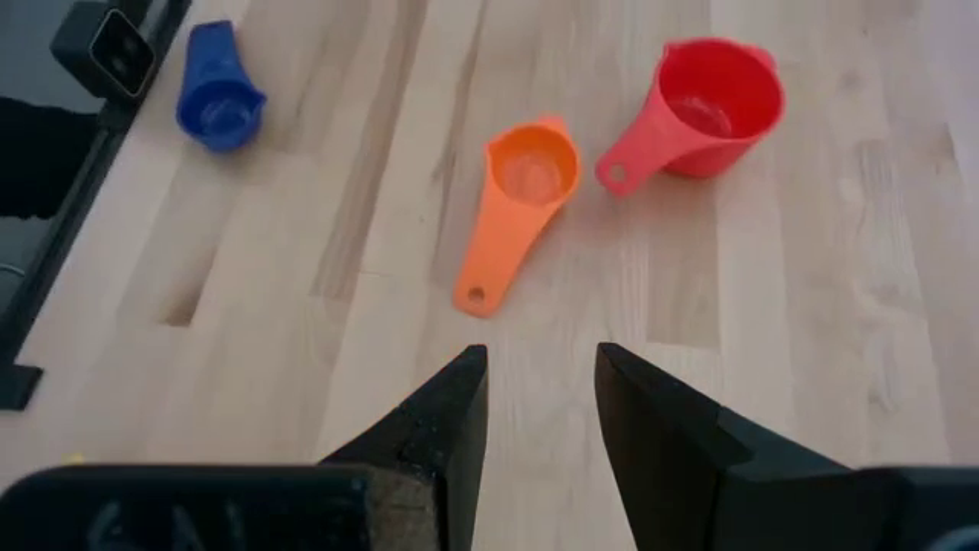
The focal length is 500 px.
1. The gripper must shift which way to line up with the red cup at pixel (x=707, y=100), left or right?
Right
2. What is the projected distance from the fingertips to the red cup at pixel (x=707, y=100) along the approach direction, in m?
0.291 metres
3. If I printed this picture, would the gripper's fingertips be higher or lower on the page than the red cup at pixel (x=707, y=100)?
Lower
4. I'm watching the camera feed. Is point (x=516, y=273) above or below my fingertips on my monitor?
Above
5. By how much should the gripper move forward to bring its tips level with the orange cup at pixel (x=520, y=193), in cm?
23.7 centimetres
